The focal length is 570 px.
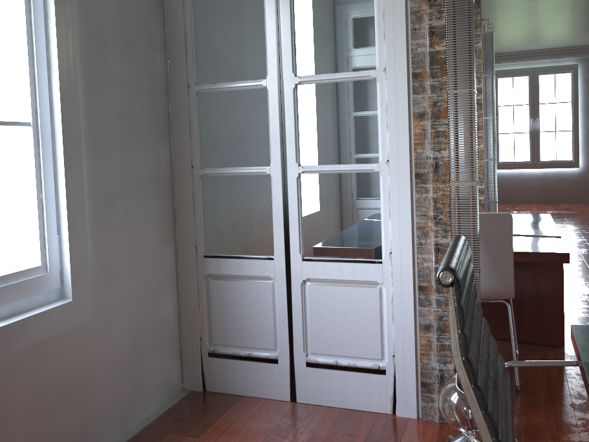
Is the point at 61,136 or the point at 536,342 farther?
the point at 536,342

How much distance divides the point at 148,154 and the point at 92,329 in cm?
87

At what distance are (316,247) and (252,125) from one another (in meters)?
0.68

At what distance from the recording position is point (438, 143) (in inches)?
98.3

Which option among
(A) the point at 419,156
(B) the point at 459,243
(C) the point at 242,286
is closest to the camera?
(B) the point at 459,243

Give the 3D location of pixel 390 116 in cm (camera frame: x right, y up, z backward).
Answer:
(43, 48, -257)

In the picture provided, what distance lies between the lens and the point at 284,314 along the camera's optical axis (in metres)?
2.90

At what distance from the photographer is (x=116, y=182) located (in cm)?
262

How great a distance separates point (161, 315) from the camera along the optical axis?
2979 mm

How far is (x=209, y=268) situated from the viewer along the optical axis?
302 cm

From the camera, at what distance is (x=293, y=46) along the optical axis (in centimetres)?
271

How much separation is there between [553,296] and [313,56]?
2.10 m

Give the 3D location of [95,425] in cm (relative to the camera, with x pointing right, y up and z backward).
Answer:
(-85, -87, -253)

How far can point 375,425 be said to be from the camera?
267cm

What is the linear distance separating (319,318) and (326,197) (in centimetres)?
60

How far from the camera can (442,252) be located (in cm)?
256

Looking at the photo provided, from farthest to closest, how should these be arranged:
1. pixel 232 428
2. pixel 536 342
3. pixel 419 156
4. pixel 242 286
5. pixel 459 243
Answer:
1. pixel 536 342
2. pixel 242 286
3. pixel 232 428
4. pixel 419 156
5. pixel 459 243

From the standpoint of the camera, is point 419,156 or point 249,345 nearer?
point 419,156

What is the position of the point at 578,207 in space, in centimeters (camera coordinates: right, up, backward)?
(517, 25, -1036)

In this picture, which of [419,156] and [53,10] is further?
[419,156]

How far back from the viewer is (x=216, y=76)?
2881 mm

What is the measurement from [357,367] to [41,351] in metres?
1.40

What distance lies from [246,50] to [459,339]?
2.07m
